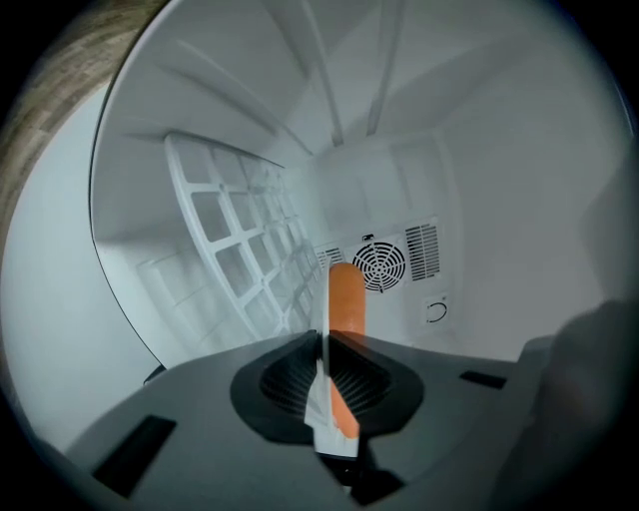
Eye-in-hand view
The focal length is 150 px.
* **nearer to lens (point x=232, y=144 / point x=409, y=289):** point x=232, y=144
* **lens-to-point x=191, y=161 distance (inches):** 2.4
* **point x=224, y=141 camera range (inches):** 3.1
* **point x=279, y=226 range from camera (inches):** 5.8
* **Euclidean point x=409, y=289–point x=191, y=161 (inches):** 12.0
